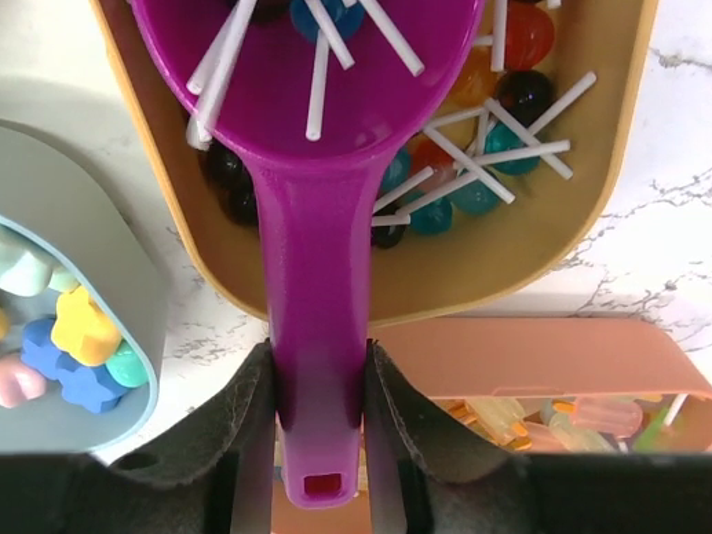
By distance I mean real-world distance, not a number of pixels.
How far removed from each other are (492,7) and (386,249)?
0.070 metres

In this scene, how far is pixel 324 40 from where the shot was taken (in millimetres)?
108

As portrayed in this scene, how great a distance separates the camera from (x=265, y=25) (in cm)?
10.7

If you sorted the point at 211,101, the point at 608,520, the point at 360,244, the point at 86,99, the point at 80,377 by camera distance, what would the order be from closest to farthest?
1. the point at 608,520
2. the point at 211,101
3. the point at 360,244
4. the point at 86,99
5. the point at 80,377

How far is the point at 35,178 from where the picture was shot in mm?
127

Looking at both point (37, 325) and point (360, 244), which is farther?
point (37, 325)

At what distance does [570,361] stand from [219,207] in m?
0.133

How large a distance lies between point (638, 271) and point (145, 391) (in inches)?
7.29

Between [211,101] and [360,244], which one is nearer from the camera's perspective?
[211,101]

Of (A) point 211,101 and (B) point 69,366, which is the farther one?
(B) point 69,366

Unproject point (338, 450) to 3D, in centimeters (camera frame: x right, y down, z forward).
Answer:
(-0.5, 4.8, 13.9)

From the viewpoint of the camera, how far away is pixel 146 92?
0.105 m

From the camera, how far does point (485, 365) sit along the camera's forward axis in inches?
7.34

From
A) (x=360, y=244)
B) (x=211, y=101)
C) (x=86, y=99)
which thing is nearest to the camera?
(x=211, y=101)

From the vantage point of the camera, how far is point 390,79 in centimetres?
10.4

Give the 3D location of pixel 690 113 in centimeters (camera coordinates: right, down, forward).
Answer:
(10.3, -4.7, 17.1)

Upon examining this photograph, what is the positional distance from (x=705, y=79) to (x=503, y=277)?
87 mm

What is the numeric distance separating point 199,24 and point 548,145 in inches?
3.45

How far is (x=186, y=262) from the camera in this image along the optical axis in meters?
0.179

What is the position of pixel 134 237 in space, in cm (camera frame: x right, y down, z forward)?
(-6.7, -0.9, 15.8)

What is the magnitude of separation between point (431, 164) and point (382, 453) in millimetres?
81

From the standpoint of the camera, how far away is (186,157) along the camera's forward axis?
12.4 centimetres

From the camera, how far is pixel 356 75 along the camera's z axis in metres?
0.107
